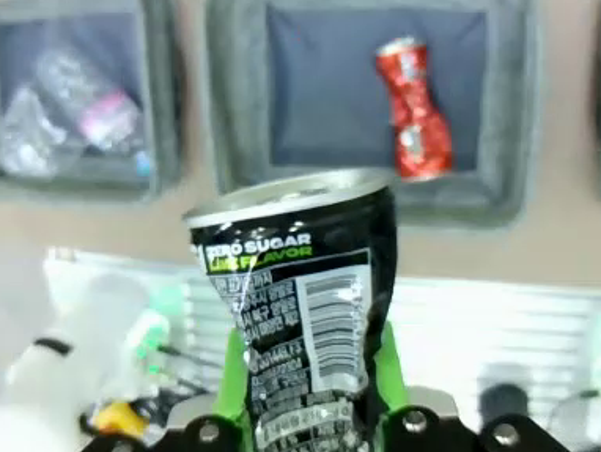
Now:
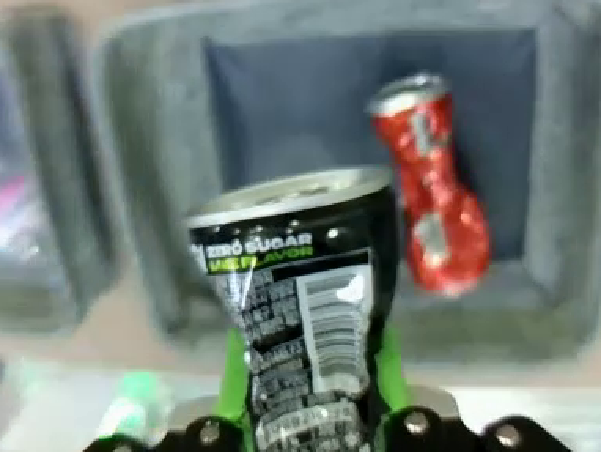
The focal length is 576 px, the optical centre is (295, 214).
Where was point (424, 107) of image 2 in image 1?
[409, 52]
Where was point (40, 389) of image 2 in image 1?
[80, 299]
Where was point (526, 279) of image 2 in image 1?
[477, 182]
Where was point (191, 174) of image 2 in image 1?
[248, 96]
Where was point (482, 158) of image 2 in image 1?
[448, 96]
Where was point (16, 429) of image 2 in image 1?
[60, 325]
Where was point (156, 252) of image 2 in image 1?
[221, 144]
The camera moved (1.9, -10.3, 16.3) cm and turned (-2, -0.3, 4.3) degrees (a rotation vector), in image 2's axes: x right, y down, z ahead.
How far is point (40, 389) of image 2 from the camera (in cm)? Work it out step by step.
Match in image 1: (80, 299)
Lens distortion: too large to triangulate
Depth by eye ≈ 67.7 cm
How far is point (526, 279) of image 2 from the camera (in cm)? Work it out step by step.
Match in image 1: (477, 182)
Lens distortion: too large to triangulate
Depth by eye ≈ 37.2 cm
